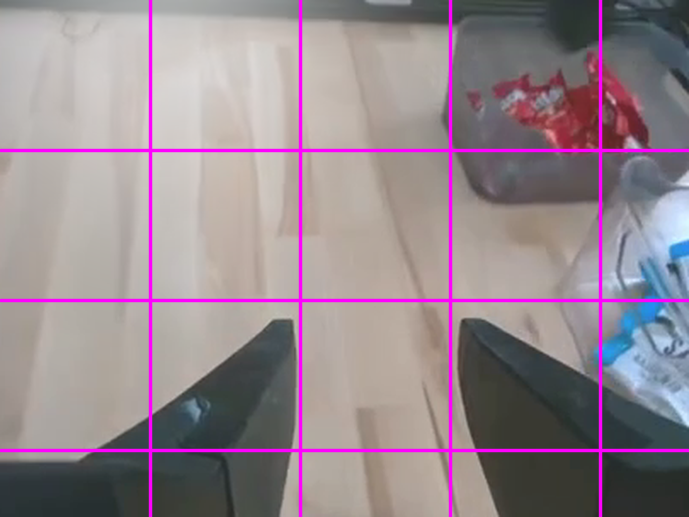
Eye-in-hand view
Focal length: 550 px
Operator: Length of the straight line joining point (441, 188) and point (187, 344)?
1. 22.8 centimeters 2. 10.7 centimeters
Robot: 1
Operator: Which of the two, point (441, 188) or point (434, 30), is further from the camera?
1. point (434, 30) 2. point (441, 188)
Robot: 1
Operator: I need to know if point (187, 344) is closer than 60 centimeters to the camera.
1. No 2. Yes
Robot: 2
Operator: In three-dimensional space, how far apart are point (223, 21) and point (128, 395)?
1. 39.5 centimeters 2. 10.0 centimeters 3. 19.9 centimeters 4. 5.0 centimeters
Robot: 1
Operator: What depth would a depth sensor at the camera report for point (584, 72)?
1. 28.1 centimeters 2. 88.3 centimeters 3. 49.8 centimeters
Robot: 3
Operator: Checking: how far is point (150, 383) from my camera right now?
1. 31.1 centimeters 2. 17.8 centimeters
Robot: 1
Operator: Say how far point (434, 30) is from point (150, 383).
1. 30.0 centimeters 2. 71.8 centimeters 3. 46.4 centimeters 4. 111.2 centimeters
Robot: 3
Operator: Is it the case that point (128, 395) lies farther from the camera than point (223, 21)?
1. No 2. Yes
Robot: 1
